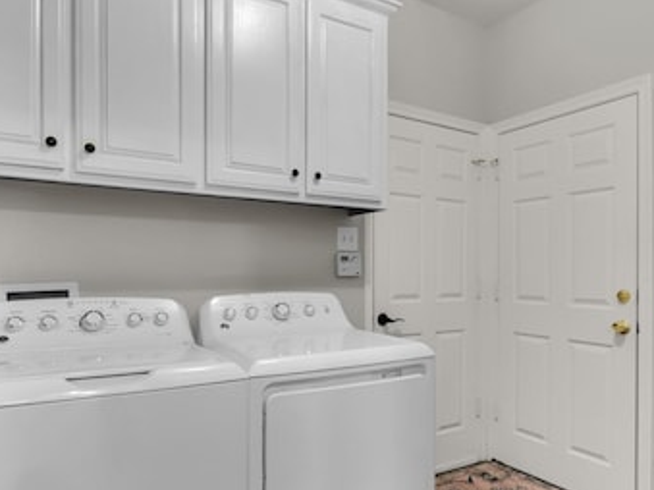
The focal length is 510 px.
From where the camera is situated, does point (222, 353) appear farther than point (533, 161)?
No

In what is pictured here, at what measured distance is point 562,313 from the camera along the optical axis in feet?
8.81

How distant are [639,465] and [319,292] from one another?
5.66ft

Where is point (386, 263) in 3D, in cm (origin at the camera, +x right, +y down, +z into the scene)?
(33, 11, 273)

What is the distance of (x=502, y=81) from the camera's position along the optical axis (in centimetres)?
320

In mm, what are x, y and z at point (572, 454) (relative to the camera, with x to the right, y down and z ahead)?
(1300, 1112, 2587)

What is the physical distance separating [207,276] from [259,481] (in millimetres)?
993

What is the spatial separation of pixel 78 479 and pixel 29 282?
91 cm

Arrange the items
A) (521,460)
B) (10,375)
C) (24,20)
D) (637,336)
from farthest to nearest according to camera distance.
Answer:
1. (521,460)
2. (637,336)
3. (24,20)
4. (10,375)

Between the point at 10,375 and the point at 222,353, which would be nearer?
the point at 10,375

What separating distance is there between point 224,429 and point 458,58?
2687mm

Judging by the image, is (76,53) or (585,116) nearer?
(76,53)

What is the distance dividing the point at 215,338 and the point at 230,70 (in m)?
0.99

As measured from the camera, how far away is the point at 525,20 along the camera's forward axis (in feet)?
10.1

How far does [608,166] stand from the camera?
8.30 feet

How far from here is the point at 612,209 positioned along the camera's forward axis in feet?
8.23

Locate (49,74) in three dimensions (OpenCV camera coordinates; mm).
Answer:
(-841, -511, 1637)

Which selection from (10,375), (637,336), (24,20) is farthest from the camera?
(637,336)

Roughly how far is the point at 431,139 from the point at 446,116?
0.19 m

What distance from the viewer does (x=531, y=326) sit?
284 centimetres

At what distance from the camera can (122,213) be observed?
2.02 m

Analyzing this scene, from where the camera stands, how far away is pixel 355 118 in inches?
87.4

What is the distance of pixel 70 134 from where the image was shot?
5.47 ft
